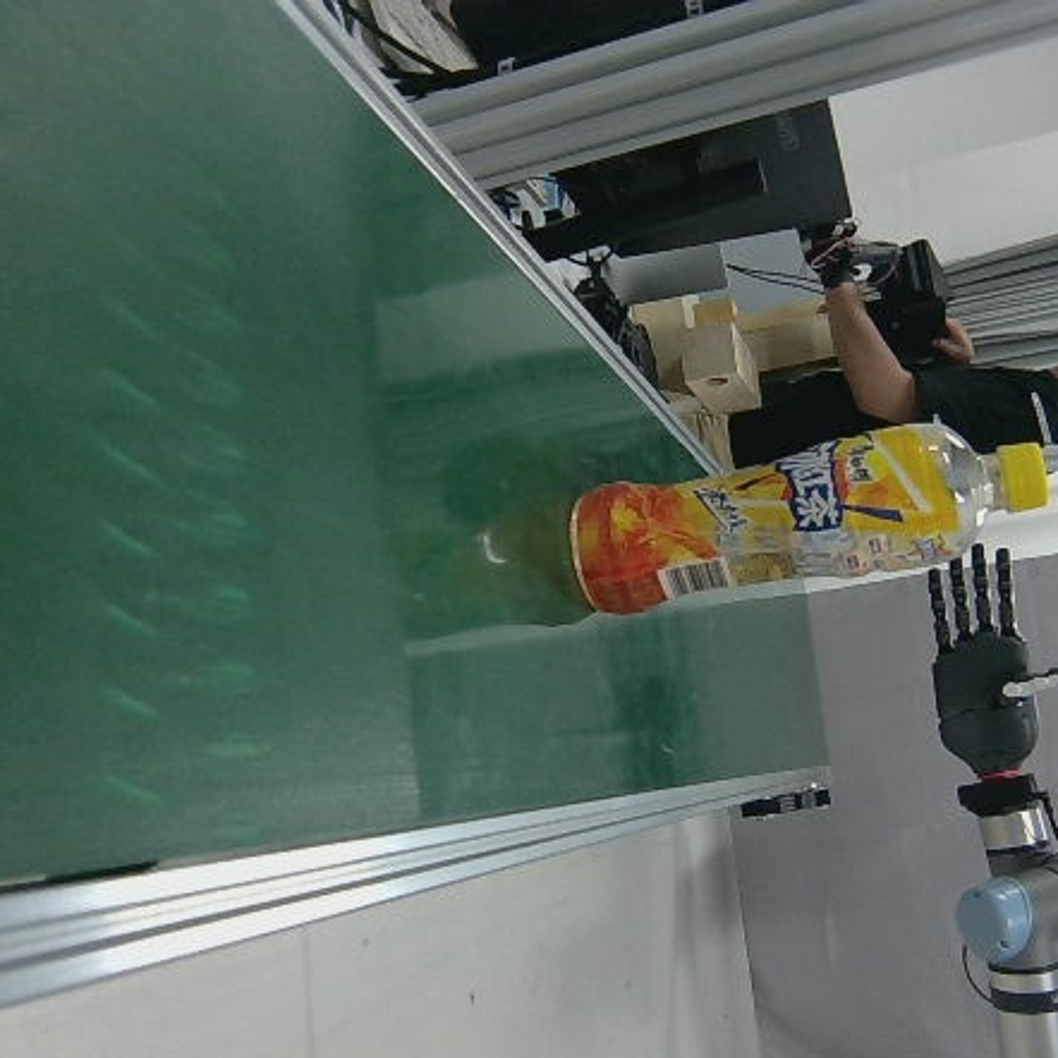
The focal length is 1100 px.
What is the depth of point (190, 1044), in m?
0.524
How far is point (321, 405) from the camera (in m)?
0.315
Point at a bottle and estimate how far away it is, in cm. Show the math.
Pixel: (894, 496)
Edge pixels: (799, 452), (819, 575)
Apparent span = sqrt((819 - 799)**2 + (575 - 452)**2) = 125 px
Actual span ~ 6.1 cm
Depth = focal length * actual span / apparent span = 1100 * 6.1 / 125 = 53.7 cm
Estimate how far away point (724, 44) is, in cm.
59.6
